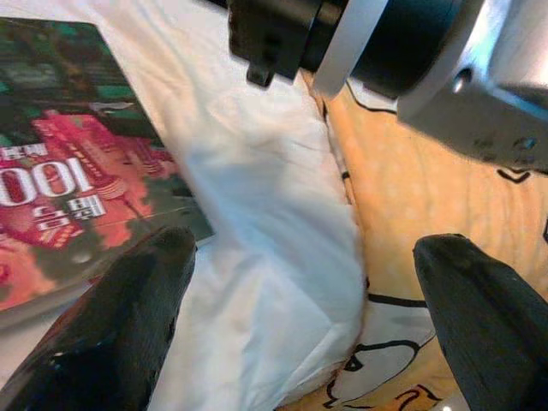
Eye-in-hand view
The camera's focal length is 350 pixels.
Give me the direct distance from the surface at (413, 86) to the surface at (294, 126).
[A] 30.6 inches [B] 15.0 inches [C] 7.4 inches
[C]
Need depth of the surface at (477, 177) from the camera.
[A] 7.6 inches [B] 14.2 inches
[B]
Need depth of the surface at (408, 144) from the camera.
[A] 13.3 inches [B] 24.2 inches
[A]
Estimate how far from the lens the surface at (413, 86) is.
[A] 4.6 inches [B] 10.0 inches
[A]
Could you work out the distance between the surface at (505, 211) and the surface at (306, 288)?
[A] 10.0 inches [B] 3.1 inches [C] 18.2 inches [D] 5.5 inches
[A]
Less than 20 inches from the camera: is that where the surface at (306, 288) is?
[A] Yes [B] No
[A]
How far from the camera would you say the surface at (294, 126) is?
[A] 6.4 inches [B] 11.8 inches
[B]
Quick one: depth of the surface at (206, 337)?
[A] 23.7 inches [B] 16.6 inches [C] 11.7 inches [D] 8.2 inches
[D]
